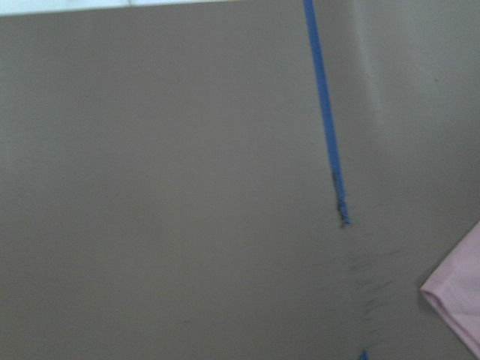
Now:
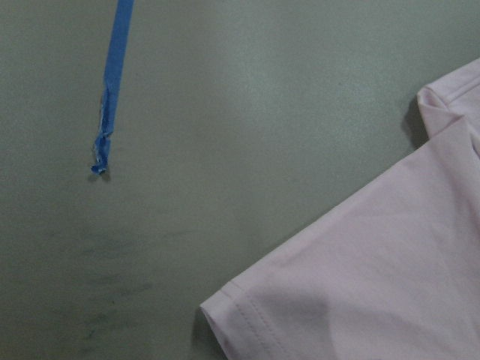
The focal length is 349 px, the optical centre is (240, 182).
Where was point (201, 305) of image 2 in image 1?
[421, 288]
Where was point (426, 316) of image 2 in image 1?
out of view
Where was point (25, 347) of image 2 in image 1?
[337, 322]
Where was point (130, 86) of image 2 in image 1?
[344, 163]
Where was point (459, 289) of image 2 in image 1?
out of view
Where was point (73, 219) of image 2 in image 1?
[339, 250]
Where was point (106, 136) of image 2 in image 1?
[340, 198]
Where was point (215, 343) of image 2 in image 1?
[431, 307]
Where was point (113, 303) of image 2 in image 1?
[374, 293]
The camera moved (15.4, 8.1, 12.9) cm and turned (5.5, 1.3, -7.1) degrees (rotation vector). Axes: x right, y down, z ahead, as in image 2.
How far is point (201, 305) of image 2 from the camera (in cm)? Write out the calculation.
In image 1: (421, 288)
Lens distortion: small
Corrected for the turn = (421, 288) rotated by (-5.5, -1.3, 7.1) degrees = (401, 346)
Shift in x = 401 − 201 = 200 px
Pixels from centre = 401 − 240 = 161 px
Depth = (focal length × move right − pixels from centre × move ahead) ÷ shift = (349 × 15.4 − 161 × 12.9) ÷ 200 = (5374.6 − 2076.9) ÷ 200 = 3297.7 ÷ 200 = 16.5 cm
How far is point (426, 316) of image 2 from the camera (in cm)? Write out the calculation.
In image 1: out of view, so can't triangulate
Depth ≈ 17.6 cm
